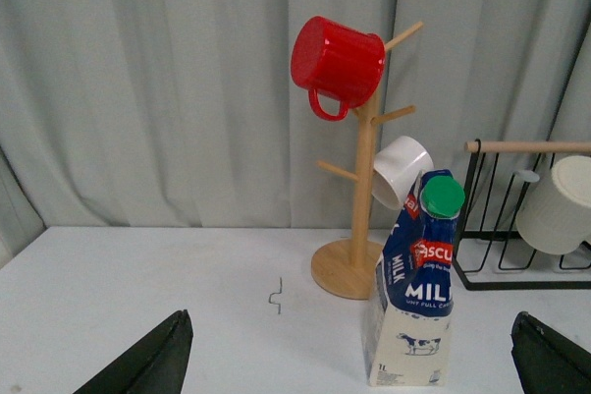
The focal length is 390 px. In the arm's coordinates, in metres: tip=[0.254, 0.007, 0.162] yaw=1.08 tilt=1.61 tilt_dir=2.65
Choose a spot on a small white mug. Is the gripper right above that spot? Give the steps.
Small white mug: at (580, 191)
Where the gripper would land: below the image
Gap right in the image ≈ 0.283 m
Gap up in the image ≈ 0.305 m
Image right, in the arm's axes = (cos(yaw), sin(yaw)) = (cos(1.08), sin(1.08)) = (0.471, 0.882)
Image up, in the arm's axes = (-sin(yaw), cos(yaw)) = (-0.882, 0.471)
Move = gap right · image right + gap up · image up = 0.283 · (0.471, 0.882) + 0.305 · (-0.882, 0.471) = (-0.136, 0.393) m
New position = tip + move = (0.254, 0.007) + (-0.136, 0.393) = (0.118, 0.400) m
Length of the move = √((-0.136)² + 0.393²) = 0.416 m
Lined up (within 0.02 m)? 0.416 ≥ 0.02, so no
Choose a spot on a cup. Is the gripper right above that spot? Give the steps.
Cup: at (339, 61)
Where the gripper would land: below the image
Gap right in the image ≈ 0.018 m
Gap up in the image ≈ 0.303 m
Image right, in the arm's axes = (cos(yaw), sin(yaw)) = (cos(1.08), sin(1.08)) = (0.471, 0.882)
Image up, in the arm's axes = (-sin(yaw), cos(yaw)) = (-0.882, 0.471)
Move = gap right · image right + gap up · image up = 0.018 · (0.471, 0.882) + 0.303 · (-0.882, 0.471) = (-0.259, 0.159) m
New position = tip + move = (0.254, 0.007) + (-0.259, 0.159) = (-0.005, 0.166) m
Length of the move = √((-0.259)² + 0.159²) = 0.304 m
Lined up (within 0.02 m)? 0.304 ≥ 0.02, so no
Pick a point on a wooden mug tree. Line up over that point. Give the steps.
Wooden mug tree: at (343, 264)
Where the gripper would land: below the image
Gap right in the image ≈ 0.043 m
Gap up in the image ≈ 0.368 m
Image right, in the arm's axes = (cos(yaw), sin(yaw)) = (cos(1.08), sin(1.08)) = (0.471, 0.882)
Image up, in the arm's axes = (-sin(yaw), cos(yaw)) = (-0.882, 0.471)
Move = gap right · image right + gap up · image up = 0.043 · (0.471, 0.882) + 0.368 · (-0.882, 0.471) = (-0.304, 0.211) m
New position = tip + move = (0.254, 0.007) + (-0.304, 0.211) = (-0.050, 0.218) m
Length of the move = √((-0.304)² + 0.211²) = 0.370 m
Lined up before moving (within 0.02 m)? 0.370 ≥ 0.02, so no
